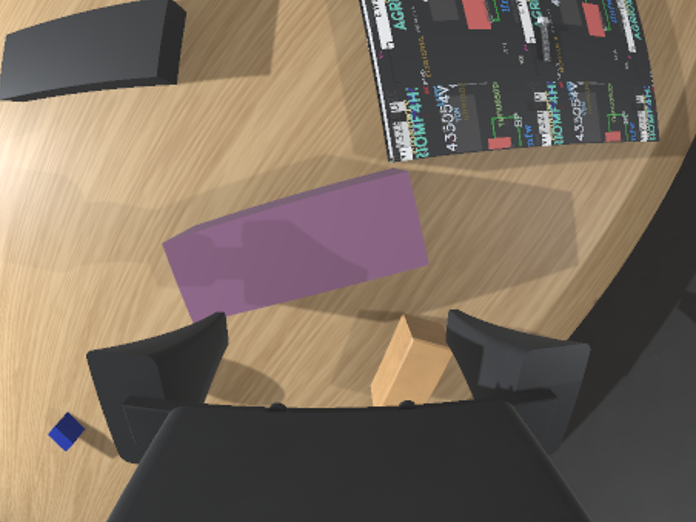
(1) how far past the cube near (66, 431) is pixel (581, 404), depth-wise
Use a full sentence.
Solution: Along the optical axis, pixel (581, 404) is offset behind the cube near (66, 431) by 193 mm.
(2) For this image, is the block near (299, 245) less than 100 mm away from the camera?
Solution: No.
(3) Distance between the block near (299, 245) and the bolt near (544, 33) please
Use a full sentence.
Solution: The straight-line distance between the block near (299, 245) and the bolt near (544, 33) is 214 mm.
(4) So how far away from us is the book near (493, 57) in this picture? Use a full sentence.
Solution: The book near (493, 57) is at a depth of 202 mm.
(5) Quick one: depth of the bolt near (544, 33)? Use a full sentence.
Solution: The range from the camera to the bolt near (544, 33) is 192 mm.
